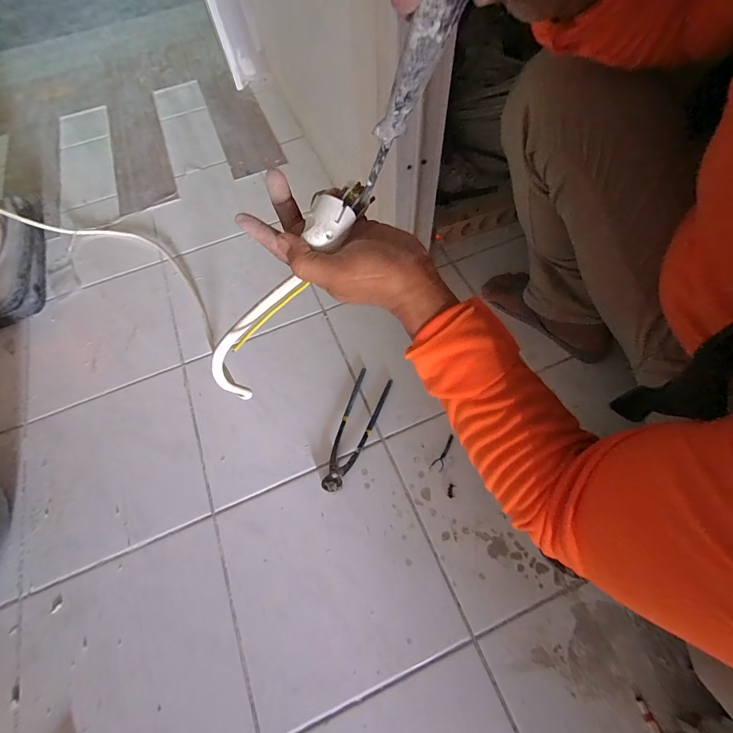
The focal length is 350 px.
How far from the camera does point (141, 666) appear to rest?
0.49 metres

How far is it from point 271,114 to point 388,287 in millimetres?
1176

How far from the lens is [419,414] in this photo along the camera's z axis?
2.083 ft

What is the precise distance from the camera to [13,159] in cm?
110.7

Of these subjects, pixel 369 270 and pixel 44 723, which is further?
pixel 44 723

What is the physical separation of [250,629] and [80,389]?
0.56 m

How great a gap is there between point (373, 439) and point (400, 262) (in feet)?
1.34

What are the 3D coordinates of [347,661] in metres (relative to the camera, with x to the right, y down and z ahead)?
(-0.025, 0.397, 0.477)

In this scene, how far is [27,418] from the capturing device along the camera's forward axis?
686mm

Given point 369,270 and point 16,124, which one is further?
point 16,124

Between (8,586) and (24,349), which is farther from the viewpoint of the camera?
(24,349)

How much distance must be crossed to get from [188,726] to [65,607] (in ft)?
0.84

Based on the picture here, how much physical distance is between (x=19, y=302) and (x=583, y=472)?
105.9 cm

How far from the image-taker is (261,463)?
2.022 feet

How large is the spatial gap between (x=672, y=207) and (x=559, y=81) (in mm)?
171

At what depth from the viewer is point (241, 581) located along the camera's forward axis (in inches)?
21.03

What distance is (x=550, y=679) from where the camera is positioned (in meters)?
0.46

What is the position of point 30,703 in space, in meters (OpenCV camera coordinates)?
(-0.456, 0.458, 0.482)

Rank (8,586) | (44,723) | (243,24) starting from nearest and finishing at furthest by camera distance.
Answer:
1. (44,723)
2. (8,586)
3. (243,24)

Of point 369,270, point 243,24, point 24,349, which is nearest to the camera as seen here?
point 369,270

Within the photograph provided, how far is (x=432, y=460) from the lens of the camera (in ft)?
1.95

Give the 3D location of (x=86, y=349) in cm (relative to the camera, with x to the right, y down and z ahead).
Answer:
(-58.6, -3.6, 74.3)

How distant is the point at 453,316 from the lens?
0.921 feet
